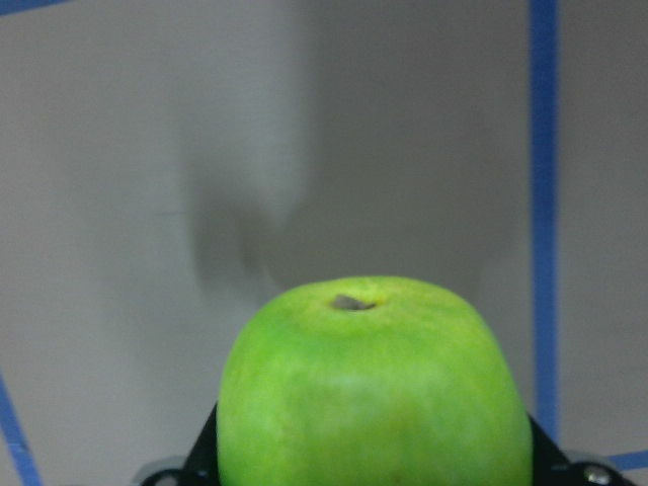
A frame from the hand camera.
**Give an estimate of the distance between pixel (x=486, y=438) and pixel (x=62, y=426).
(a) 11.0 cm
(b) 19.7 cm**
b

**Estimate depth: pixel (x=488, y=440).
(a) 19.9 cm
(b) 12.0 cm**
b

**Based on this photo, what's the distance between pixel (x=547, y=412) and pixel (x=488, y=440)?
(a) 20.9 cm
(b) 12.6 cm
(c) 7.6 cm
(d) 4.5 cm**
b

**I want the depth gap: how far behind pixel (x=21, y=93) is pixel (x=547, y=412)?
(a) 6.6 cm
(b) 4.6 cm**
b

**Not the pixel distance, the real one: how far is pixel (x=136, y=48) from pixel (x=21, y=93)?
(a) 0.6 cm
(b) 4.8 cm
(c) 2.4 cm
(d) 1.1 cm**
b

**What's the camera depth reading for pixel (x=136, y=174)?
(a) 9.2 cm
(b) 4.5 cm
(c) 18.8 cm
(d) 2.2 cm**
c

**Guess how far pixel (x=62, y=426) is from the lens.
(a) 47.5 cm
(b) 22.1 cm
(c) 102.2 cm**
b

